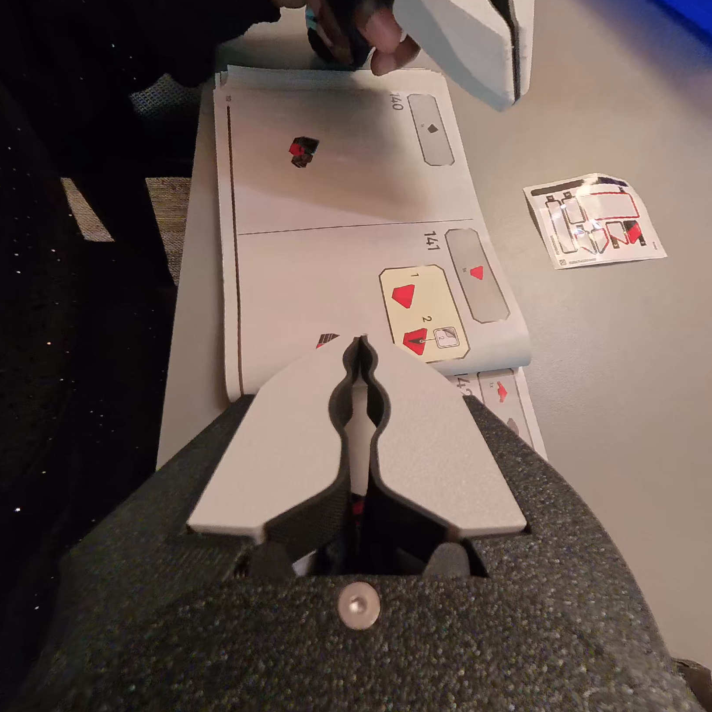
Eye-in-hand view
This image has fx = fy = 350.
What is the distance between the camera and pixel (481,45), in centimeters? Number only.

12.6

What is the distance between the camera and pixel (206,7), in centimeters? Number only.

18.3

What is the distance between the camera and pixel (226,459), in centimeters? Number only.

7.7

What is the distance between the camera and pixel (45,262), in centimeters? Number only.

16.6

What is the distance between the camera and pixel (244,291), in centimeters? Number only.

15.5

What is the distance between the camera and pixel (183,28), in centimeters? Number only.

18.8

